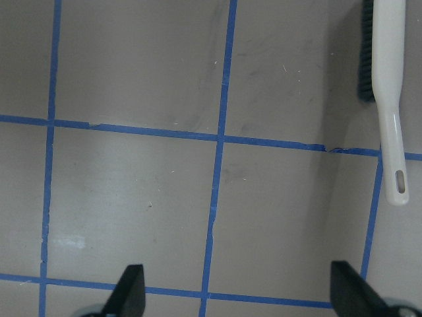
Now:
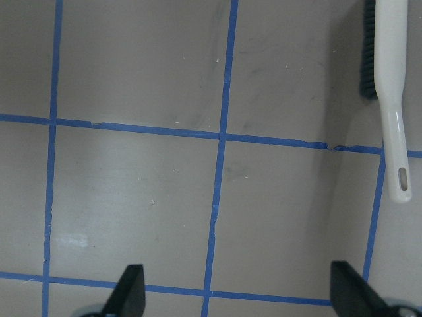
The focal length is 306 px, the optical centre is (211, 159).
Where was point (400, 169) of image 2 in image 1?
[397, 171]
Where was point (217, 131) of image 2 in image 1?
[216, 132]
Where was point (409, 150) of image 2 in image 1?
[406, 153]
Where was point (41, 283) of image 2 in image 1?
[38, 285]
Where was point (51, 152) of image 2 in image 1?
[48, 153]
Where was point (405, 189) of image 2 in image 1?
[403, 191]
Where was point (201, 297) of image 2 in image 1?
[199, 299]
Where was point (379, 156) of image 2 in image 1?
[376, 158]
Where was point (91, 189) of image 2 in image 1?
[89, 191]
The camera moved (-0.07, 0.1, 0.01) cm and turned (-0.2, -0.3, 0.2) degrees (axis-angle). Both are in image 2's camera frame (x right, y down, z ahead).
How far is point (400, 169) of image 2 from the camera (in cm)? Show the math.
Match in image 1: (397, 171)
Lens distortion: small
Corrected for the turn = (397, 171) rotated by (0.2, 0.3, -0.2) degrees = (399, 169)
Parallax in x = 399 - 400 = -1 px, too small to triangulate
Depth by eye ~ 36.7 cm
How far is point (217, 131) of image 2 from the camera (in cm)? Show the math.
Match in image 1: (216, 132)
Lens distortion: small
Corrected for the turn = (216, 132) rotated by (0.2, 0.3, -0.2) degrees = (218, 131)
Parallax in x = 218 - 217 = 1 px, too small to triangulate
Depth by eye ~ 44.2 cm
